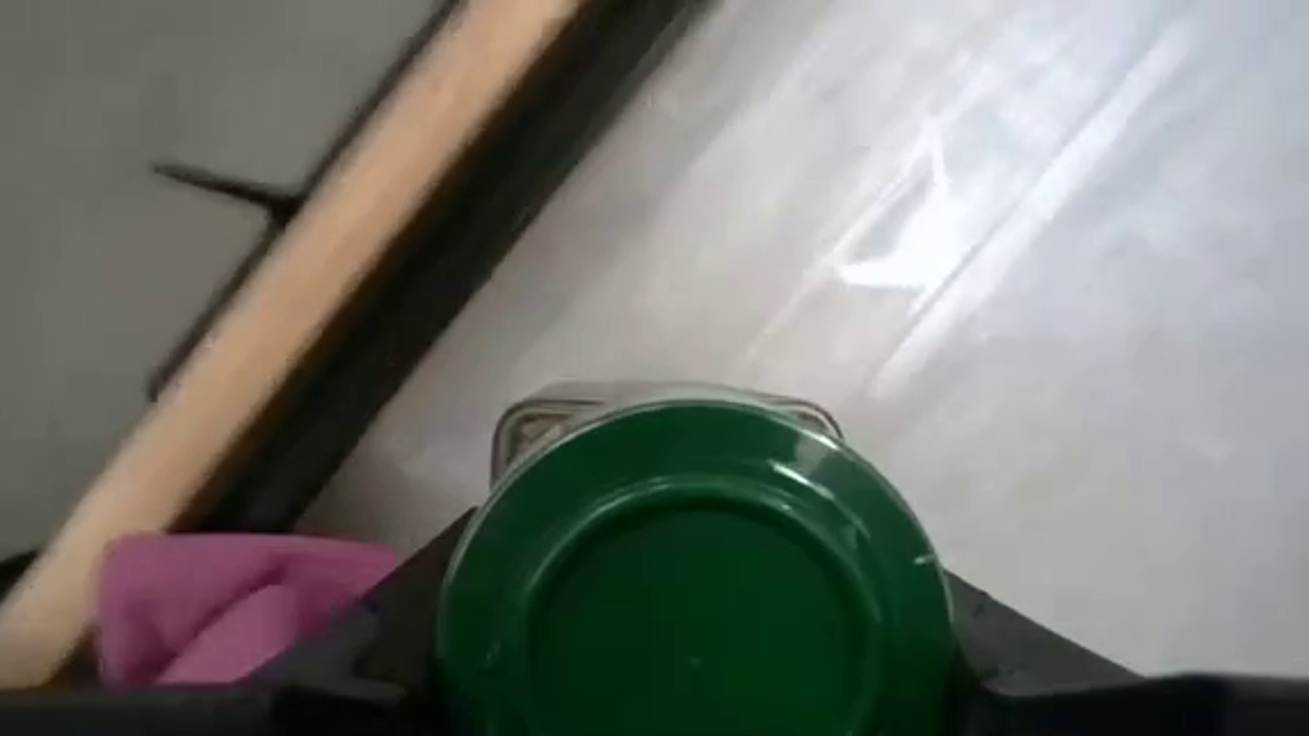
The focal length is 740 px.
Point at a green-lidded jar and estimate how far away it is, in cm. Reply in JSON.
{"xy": [693, 622], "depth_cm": 6.6}
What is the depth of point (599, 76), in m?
0.168
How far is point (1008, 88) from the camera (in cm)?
17.3
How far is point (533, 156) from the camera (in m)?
0.170
